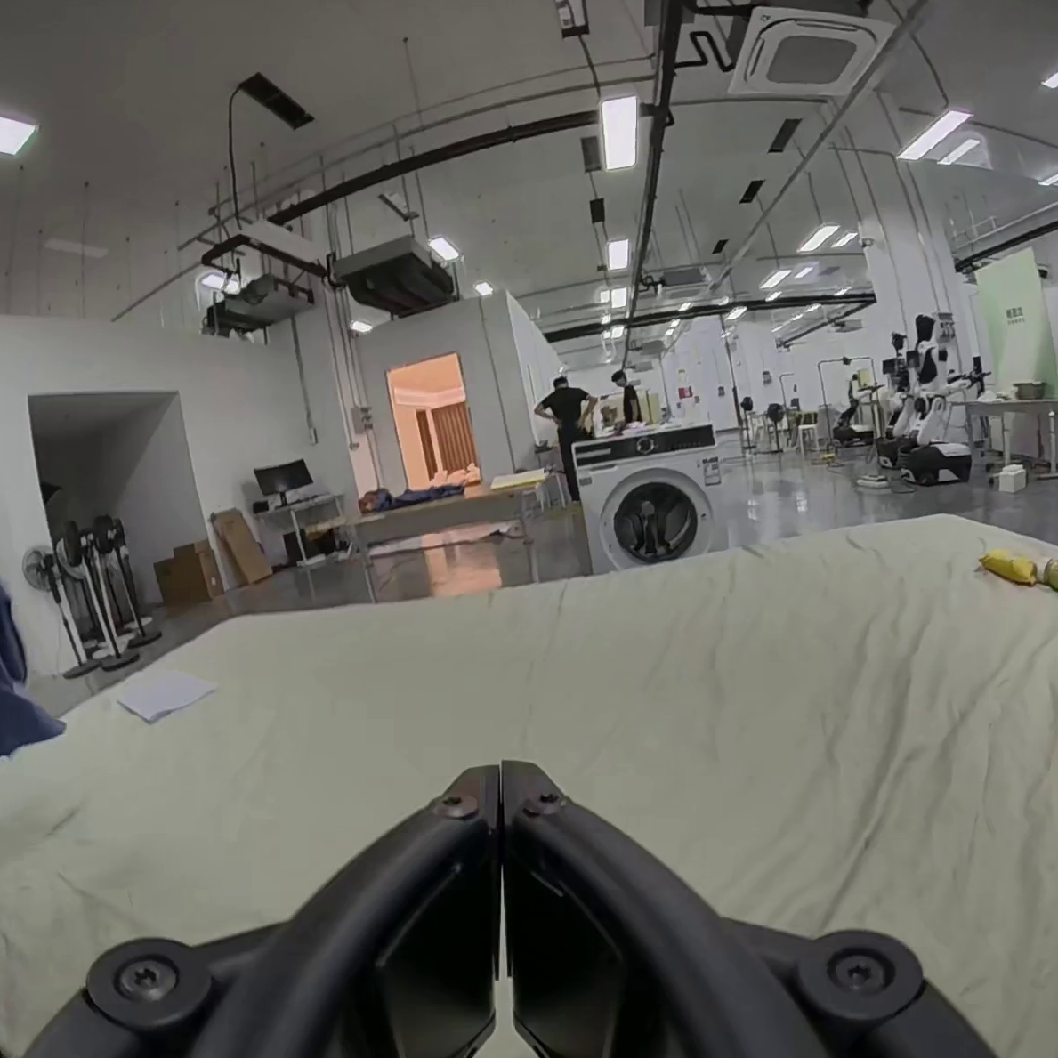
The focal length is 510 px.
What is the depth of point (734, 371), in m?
7.242
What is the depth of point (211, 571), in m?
4.976
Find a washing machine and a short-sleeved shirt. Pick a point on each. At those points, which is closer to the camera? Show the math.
Washing machine: pixel (647, 484), depth: about 201.7 cm
Short-sleeved shirt: pixel (564, 403), depth: about 599.9 cm
Compare the depths: 201.7 < 599.9
Closer: washing machine
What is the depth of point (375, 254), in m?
5.177
